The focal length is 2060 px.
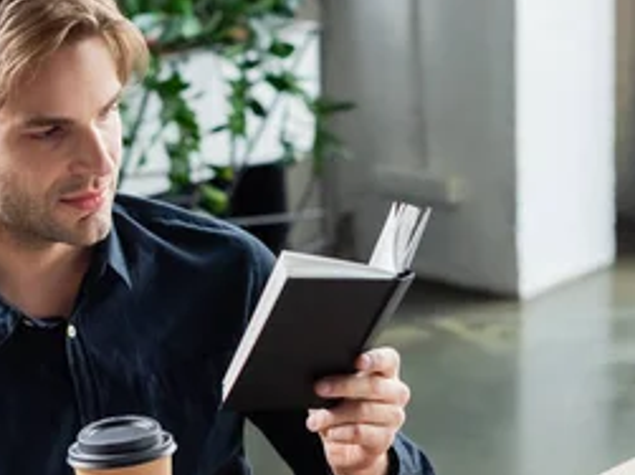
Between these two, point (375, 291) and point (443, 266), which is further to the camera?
point (443, 266)

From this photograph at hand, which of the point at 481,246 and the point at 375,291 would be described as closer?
the point at 375,291

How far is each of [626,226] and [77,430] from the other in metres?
3.87

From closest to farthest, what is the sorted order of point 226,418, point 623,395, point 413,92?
1. point 226,418
2. point 623,395
3. point 413,92

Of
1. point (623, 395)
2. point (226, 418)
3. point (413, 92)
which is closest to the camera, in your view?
point (226, 418)

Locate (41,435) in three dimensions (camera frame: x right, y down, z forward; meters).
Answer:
(-0.26, 0.18, 1.90)

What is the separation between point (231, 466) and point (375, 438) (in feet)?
0.73

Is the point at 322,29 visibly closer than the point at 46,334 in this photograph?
No

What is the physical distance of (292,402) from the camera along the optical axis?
179cm

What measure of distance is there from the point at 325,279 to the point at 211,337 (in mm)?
431

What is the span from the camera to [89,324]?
1.95 meters

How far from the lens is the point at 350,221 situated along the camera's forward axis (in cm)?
536

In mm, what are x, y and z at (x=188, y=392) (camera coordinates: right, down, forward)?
(-125, 151, 1999)

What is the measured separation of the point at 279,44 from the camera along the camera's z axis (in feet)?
14.1

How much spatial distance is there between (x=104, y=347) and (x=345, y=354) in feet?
0.96

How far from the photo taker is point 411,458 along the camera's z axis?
6.66 ft

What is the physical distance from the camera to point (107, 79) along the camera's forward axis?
6.21 ft

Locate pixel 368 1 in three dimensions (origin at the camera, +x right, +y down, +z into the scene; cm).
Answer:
(13, -59, 517)

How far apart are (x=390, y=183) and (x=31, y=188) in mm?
3401

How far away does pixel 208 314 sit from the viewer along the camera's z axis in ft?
6.70

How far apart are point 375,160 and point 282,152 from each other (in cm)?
66

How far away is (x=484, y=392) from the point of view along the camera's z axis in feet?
14.5

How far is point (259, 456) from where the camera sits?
4180 millimetres
